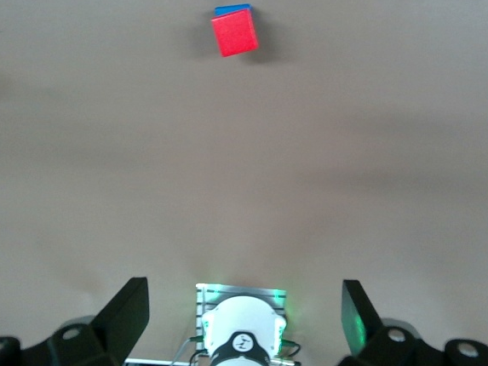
* **the red block seen at x=232, y=28 lateral offset from jaws (cm; positive means right):** -3
* **the blue block seen at x=221, y=9 lateral side vs the fingertips:** left
* **the blue block seen at x=221, y=9 distance along gripper axis (cm):** 32
* **end effector approach offset of the red block seen at x=232, y=28 (cm):** 28
